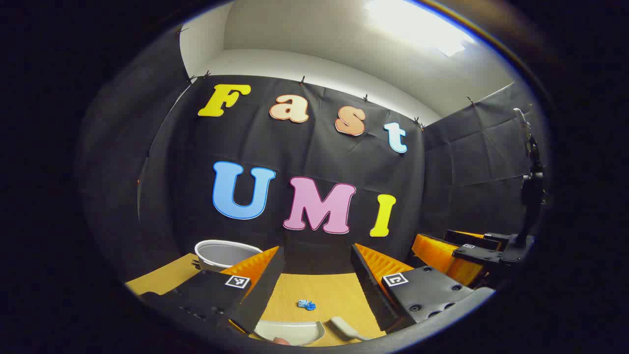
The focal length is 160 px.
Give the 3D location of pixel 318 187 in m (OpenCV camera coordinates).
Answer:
(0.015, 0.028, 0.580)

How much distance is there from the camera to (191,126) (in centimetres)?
48.6

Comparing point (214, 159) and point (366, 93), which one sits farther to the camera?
point (366, 93)

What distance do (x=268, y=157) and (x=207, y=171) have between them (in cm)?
24.9

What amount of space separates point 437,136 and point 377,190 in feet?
1.672

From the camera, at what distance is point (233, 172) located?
509mm

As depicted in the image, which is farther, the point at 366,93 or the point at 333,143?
the point at 366,93

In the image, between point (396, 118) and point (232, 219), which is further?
point (396, 118)

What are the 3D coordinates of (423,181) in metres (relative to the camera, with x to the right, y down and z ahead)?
(0.557, 0.008, 0.659)

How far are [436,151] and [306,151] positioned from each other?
671 millimetres

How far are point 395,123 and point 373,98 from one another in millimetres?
330

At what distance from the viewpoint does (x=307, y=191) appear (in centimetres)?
56.9

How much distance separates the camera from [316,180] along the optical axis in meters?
0.580

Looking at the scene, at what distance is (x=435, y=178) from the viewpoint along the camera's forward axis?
0.611 metres

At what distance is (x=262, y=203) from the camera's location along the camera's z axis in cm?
52.2

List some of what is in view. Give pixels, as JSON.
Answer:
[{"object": "small pale broom", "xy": [345, 328]}, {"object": "light wooden desktop", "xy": [324, 290]}, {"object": "pale grey plastic dustpan", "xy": [290, 333]}]

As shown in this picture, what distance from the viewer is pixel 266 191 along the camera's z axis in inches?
20.79

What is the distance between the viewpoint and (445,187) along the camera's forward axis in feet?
1.883
